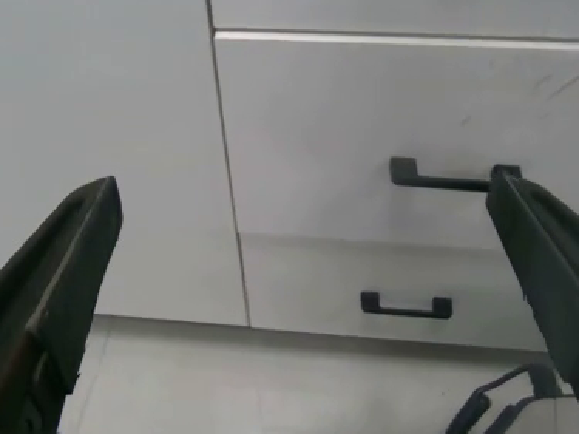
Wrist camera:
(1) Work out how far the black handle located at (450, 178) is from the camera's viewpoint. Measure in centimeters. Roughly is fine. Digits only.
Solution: 41
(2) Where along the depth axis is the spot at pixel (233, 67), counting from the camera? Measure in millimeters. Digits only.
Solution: 348
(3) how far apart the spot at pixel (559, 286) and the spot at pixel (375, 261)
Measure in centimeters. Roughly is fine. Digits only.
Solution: 43
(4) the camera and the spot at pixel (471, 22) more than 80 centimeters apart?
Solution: No.
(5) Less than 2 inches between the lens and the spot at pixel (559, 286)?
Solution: No.
